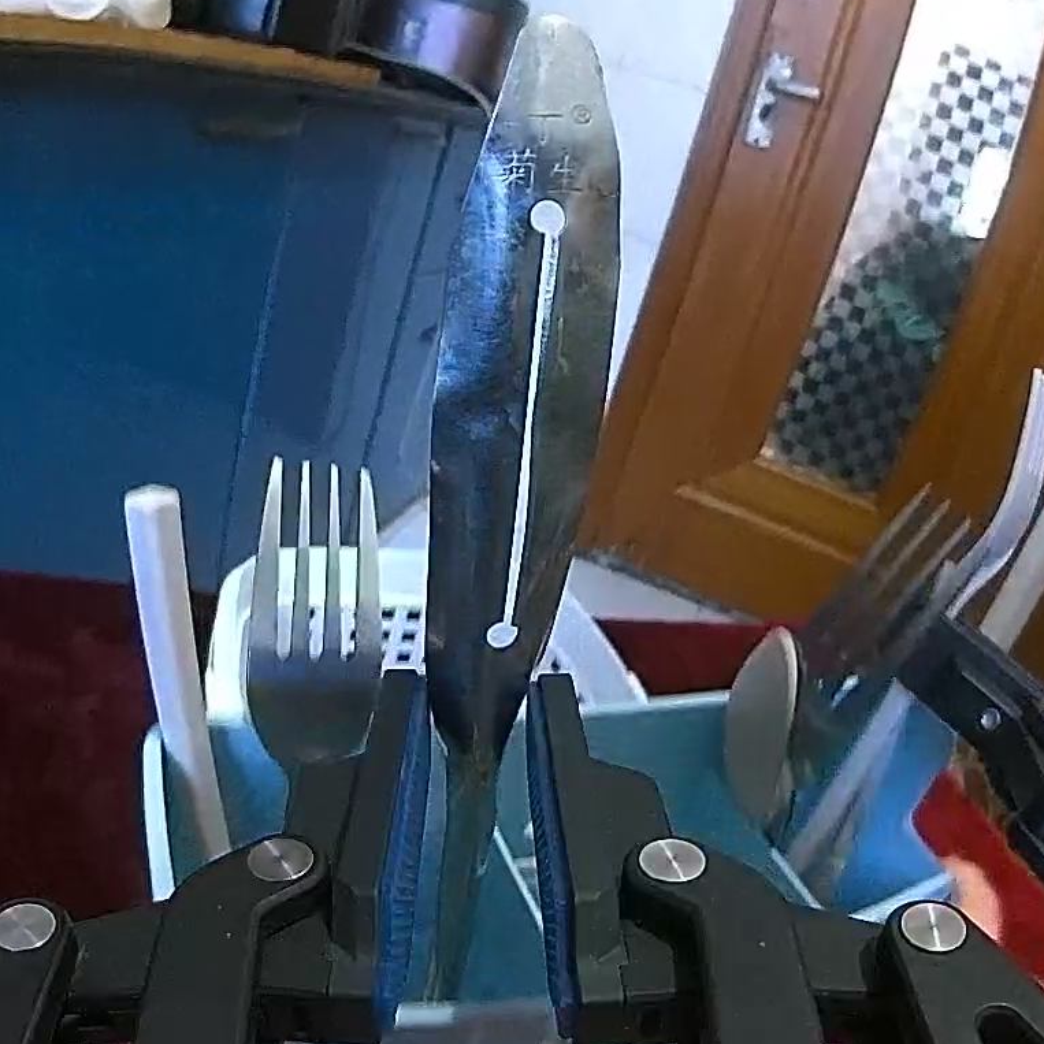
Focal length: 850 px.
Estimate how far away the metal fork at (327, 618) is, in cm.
14.5
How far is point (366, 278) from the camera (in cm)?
107.8
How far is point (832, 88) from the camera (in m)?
1.276
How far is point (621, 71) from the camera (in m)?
1.392
